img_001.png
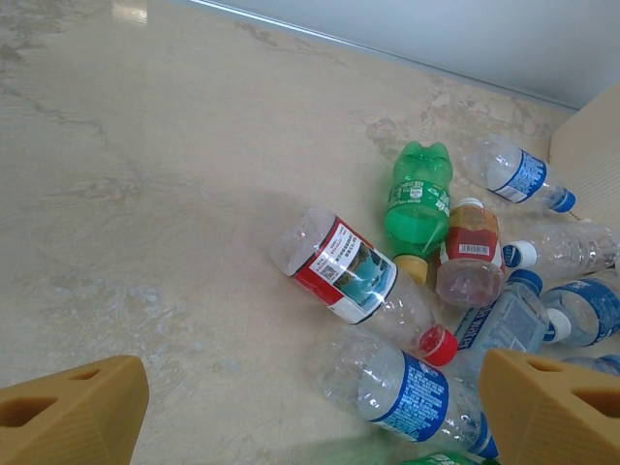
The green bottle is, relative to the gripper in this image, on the right.
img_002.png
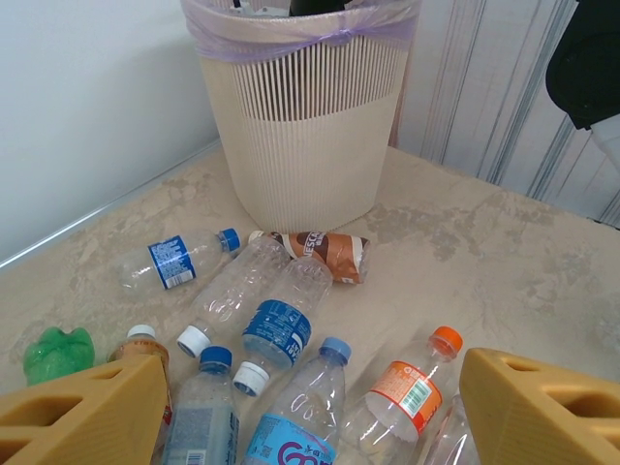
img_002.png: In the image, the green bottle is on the left.
